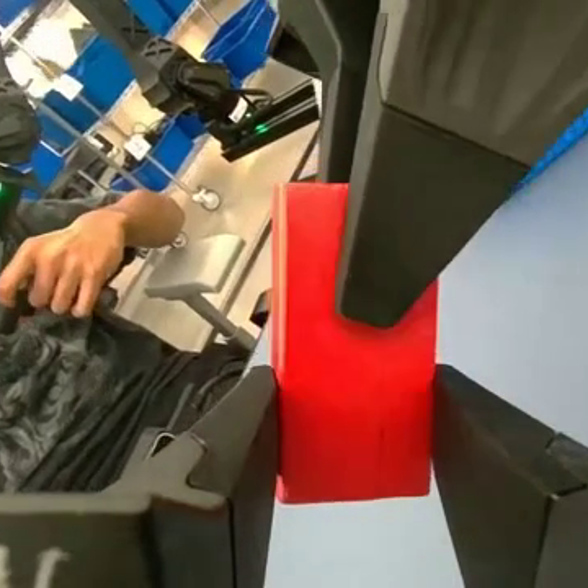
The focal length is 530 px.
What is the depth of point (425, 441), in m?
0.10
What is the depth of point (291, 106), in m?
0.70
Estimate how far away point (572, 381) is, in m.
0.23
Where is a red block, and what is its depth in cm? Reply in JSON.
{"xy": [355, 368], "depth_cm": 10.0}
